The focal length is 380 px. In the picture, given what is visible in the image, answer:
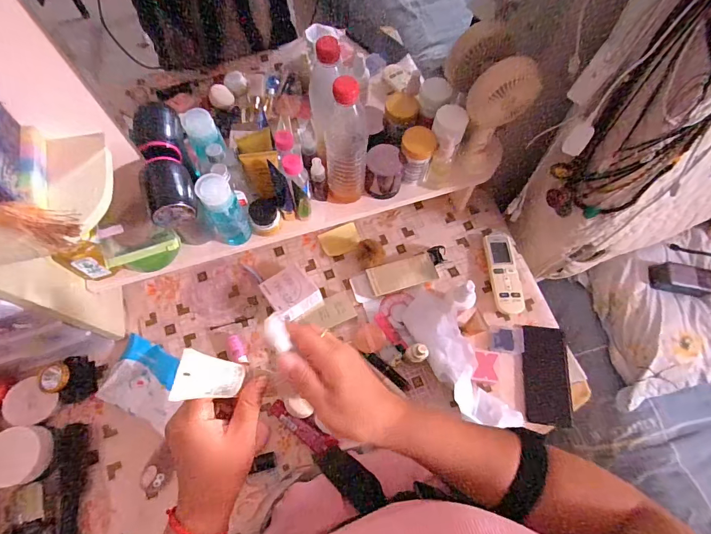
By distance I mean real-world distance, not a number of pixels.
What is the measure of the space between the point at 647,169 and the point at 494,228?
29.4 cm

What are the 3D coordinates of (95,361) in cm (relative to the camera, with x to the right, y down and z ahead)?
(-43.4, 15.8, 63.1)

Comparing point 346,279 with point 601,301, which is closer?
point 346,279

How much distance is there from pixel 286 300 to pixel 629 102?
0.55 metres

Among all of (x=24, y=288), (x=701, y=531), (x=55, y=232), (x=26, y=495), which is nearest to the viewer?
(x=55, y=232)

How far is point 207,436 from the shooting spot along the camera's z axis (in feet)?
0.97

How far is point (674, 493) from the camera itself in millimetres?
820

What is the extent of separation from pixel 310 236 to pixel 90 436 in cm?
48.5

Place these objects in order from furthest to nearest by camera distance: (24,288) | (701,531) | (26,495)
1. (701,531)
2. (26,495)
3. (24,288)

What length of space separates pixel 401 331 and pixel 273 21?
2.532 feet

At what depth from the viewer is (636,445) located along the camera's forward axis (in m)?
0.85

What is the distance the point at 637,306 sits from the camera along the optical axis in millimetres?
842

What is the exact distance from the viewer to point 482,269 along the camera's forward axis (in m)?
0.73

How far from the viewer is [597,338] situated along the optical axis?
3.013 ft

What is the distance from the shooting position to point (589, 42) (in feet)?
1.64

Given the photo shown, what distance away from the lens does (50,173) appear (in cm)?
41.6

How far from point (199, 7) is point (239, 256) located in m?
0.54

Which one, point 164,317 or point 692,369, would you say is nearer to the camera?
point 164,317

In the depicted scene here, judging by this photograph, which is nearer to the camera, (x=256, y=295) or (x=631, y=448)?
(x=256, y=295)

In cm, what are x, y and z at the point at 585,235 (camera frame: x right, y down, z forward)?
(42.4, -5.8, 69.7)

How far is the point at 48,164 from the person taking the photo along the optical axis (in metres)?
0.42

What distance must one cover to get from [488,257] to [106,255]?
634mm

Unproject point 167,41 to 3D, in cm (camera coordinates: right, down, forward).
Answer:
(-42.1, -50.4, 84.6)
